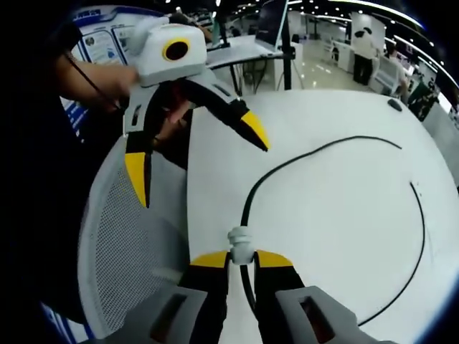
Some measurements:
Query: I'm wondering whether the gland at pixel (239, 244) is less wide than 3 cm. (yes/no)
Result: Yes.
